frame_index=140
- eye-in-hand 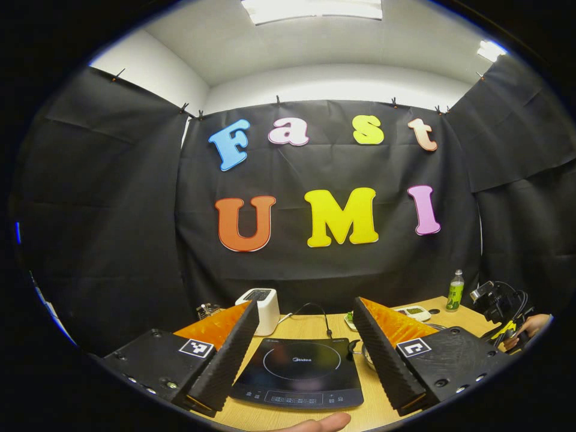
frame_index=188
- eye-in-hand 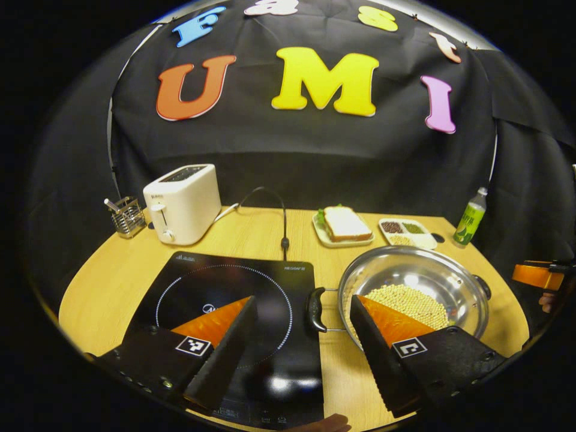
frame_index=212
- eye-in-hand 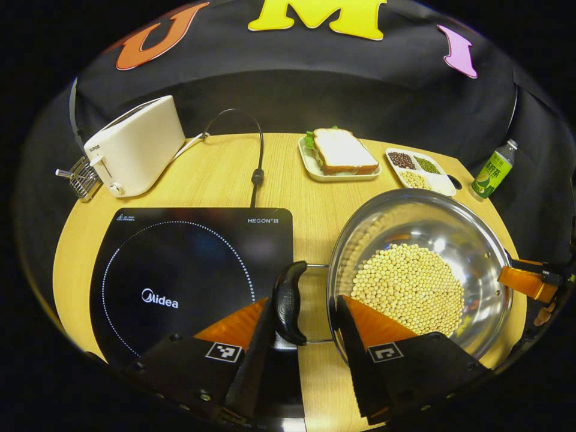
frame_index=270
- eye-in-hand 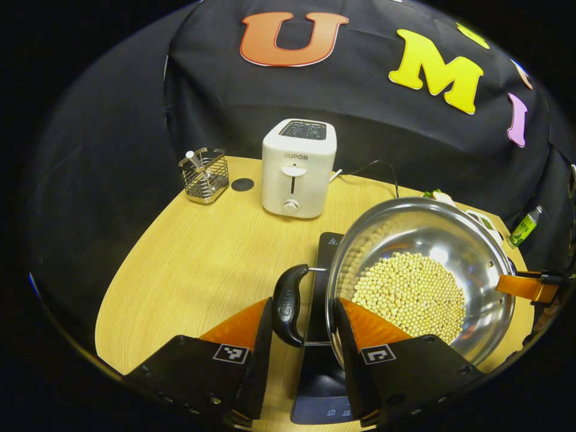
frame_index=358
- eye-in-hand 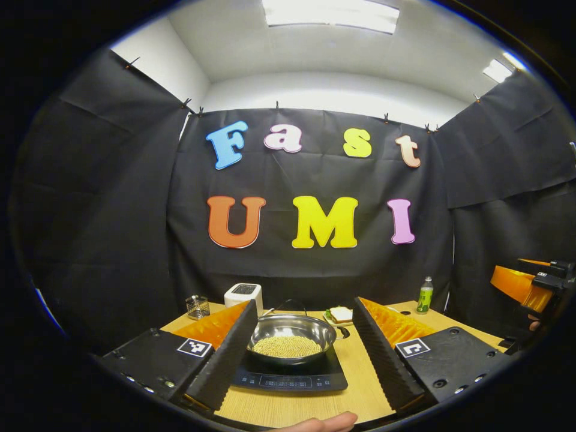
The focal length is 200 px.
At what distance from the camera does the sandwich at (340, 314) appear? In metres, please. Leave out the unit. 0.698
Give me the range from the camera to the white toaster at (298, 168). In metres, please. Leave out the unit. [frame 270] 0.285
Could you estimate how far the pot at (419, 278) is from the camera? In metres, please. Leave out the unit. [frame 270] 0.179
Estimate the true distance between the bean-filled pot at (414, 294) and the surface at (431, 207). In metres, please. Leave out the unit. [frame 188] 0.553
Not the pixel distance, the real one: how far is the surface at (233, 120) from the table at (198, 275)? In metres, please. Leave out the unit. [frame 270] 0.507
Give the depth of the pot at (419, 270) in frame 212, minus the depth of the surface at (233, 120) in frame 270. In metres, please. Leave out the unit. -0.330
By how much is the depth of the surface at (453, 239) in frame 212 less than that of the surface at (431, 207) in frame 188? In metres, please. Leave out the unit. 0.428
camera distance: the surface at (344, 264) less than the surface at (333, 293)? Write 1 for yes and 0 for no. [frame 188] 0
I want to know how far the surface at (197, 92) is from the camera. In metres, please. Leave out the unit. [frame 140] 1.578
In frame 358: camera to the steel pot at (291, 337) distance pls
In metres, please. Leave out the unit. 0.483
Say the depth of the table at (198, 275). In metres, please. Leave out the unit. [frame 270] 0.259
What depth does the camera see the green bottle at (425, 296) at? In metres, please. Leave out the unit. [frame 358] 0.621
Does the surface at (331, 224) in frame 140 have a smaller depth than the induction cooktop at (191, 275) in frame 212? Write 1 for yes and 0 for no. 0
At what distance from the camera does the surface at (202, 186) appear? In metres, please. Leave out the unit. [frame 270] 0.357
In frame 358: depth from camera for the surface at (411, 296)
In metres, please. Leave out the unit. 0.842
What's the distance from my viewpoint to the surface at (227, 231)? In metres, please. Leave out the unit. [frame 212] 0.182
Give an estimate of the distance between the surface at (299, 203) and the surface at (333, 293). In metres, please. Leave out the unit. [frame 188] 0.433
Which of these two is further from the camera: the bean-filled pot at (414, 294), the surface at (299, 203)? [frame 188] surface at (299, 203)
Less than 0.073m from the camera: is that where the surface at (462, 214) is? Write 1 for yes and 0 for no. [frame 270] 0
